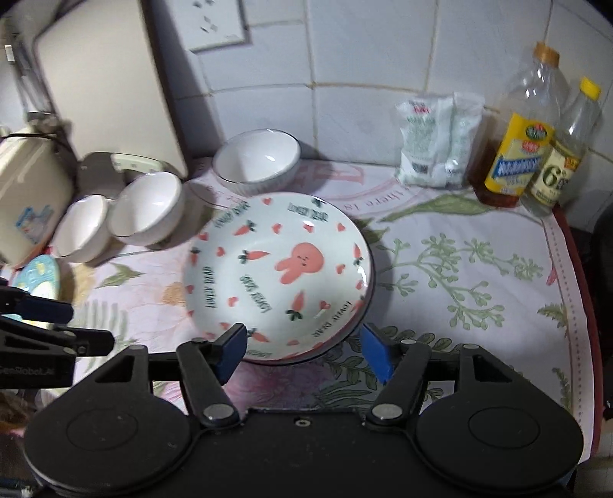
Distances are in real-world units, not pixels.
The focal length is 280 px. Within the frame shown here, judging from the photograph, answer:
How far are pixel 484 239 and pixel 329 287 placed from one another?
0.746ft

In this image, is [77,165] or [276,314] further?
[77,165]

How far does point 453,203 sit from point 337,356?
0.877 ft

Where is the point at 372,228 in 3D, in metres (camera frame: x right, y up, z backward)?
(0.087, 0.046, -0.350)

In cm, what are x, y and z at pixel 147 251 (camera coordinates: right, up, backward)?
(-22.1, 2.0, -36.4)

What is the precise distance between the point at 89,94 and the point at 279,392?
0.509 metres

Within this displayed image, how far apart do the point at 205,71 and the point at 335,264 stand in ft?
1.045

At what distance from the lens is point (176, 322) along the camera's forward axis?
0.307m

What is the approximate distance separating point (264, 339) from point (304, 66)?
328mm

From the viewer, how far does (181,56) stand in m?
0.289

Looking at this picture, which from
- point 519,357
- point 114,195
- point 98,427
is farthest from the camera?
point 114,195

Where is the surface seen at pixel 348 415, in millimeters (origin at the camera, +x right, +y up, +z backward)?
(10, -34, -58)

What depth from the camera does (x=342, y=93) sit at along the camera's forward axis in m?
0.326

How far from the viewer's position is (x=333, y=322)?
26.3cm

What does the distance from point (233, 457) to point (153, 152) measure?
0.457 metres

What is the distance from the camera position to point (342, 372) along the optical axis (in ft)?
0.871

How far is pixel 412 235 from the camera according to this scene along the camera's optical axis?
34.0 centimetres

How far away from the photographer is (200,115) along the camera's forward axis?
382 millimetres

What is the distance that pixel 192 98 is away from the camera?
1.161ft

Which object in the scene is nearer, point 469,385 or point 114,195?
point 469,385

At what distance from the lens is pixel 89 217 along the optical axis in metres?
0.373

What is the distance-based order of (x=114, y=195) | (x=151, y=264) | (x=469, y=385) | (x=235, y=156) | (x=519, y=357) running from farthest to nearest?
(x=114, y=195)
(x=235, y=156)
(x=151, y=264)
(x=519, y=357)
(x=469, y=385)

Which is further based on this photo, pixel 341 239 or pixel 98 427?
pixel 341 239
